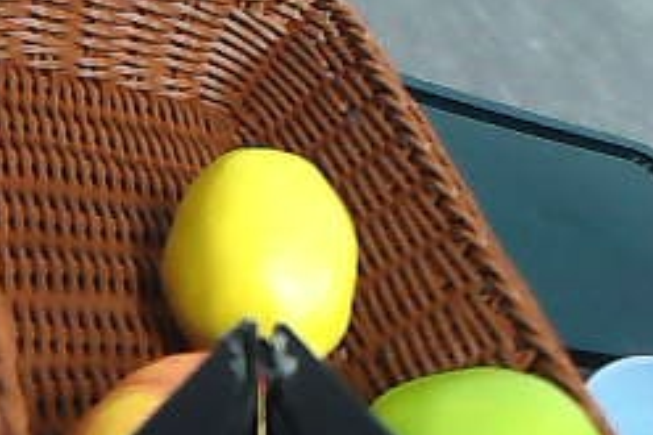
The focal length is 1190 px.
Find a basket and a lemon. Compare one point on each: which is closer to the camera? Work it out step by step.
Basket: at (80, 48), depth ~ 43.1 cm
Lemon: at (261, 246), depth ~ 32.7 cm
Compare the depths: 32.7 < 43.1
Answer: lemon
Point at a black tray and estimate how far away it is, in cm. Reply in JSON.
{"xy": [614, 238], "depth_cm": 57.2}
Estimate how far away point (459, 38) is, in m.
0.663
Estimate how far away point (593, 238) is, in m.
0.562
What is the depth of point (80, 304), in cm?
34.7
